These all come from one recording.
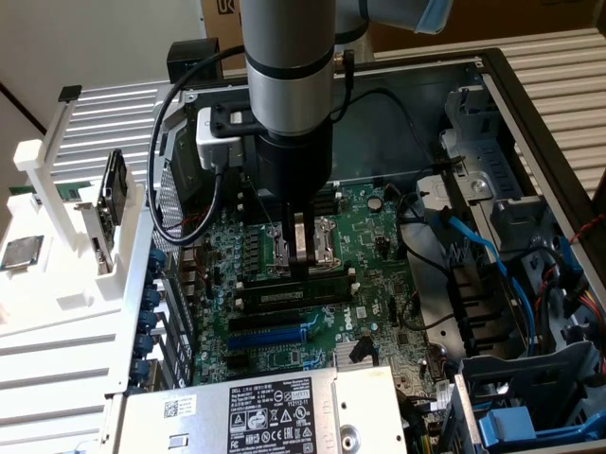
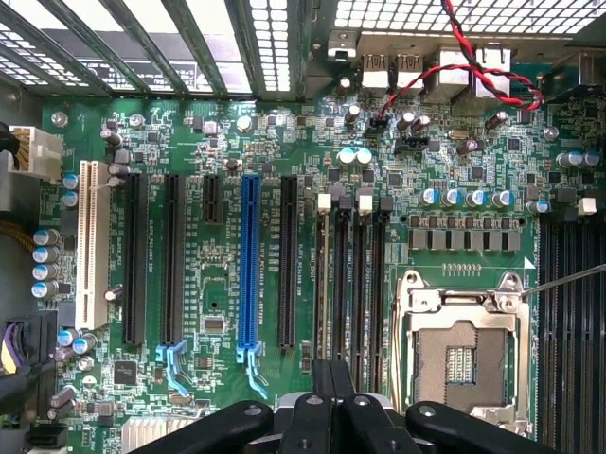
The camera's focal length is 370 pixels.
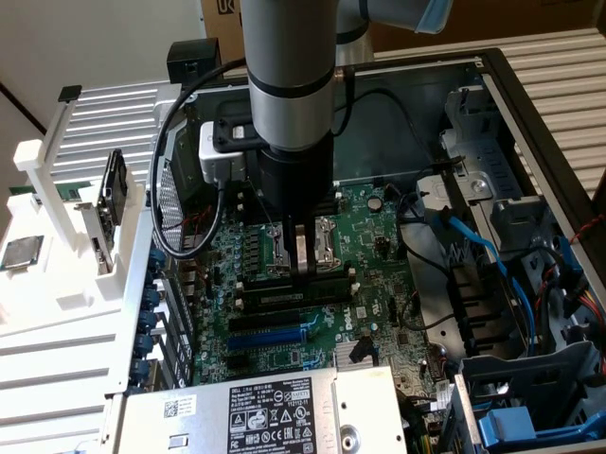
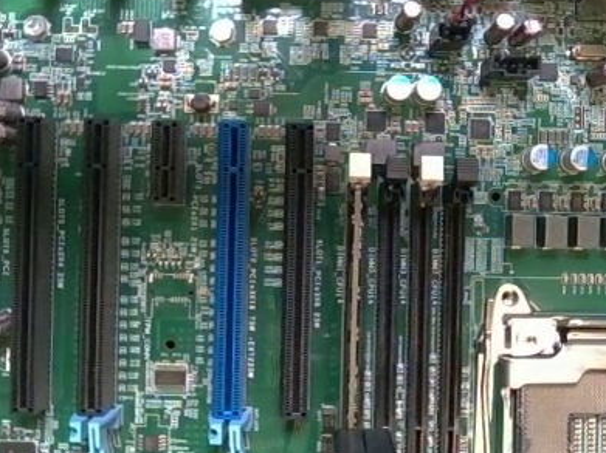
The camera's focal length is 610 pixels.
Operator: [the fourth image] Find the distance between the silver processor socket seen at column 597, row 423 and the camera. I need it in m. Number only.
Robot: 0.194
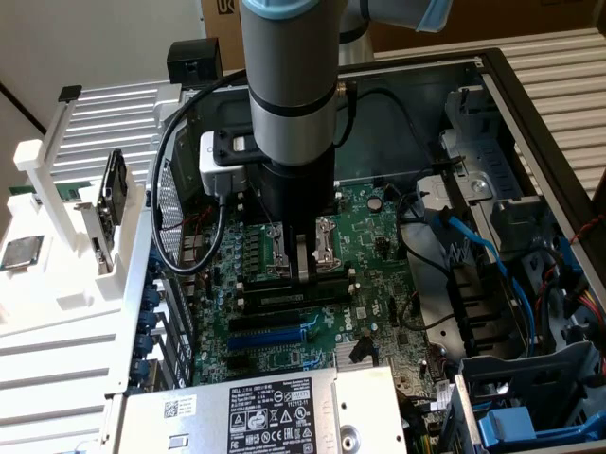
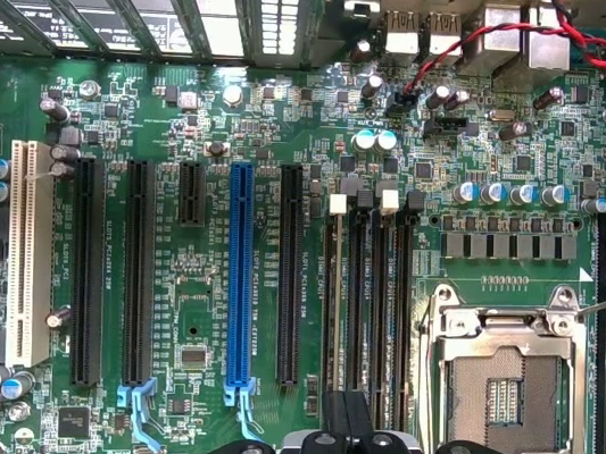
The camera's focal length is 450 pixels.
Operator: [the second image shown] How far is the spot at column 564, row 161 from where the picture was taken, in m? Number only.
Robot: 0.205
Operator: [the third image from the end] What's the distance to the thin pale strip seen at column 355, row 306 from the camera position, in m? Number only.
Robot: 0.193
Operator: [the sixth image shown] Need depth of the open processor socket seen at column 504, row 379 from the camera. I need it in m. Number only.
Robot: 0.195
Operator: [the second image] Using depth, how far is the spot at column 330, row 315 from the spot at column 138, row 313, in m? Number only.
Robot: 0.104
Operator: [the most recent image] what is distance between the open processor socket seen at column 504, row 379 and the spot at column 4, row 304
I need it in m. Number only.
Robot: 0.216
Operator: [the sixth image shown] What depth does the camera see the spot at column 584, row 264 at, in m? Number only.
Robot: 0.201
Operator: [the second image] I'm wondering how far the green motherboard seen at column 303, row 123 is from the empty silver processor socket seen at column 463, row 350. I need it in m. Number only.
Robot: 0.154
